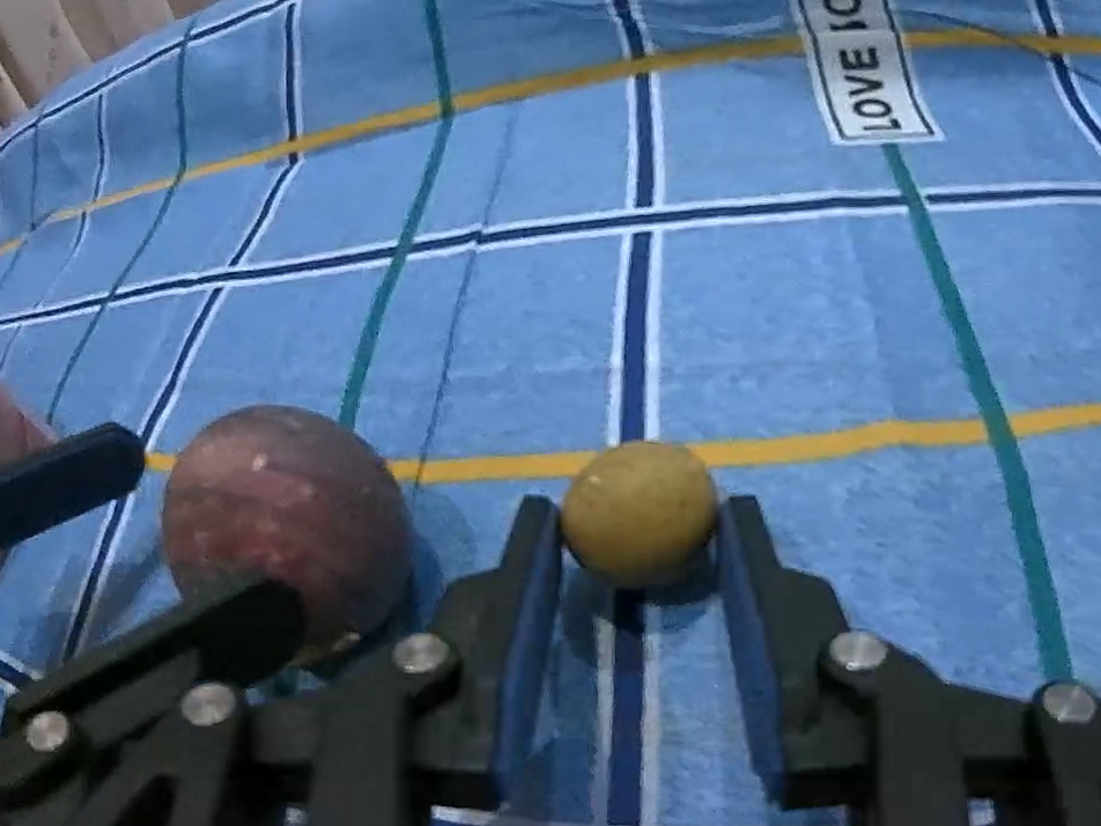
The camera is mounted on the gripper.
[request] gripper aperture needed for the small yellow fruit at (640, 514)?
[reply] About 2.4 cm
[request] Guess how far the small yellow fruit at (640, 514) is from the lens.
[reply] About 11.0 cm
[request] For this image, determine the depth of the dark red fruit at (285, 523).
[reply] About 10.4 cm
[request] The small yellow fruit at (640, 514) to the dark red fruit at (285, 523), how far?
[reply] About 5.9 cm
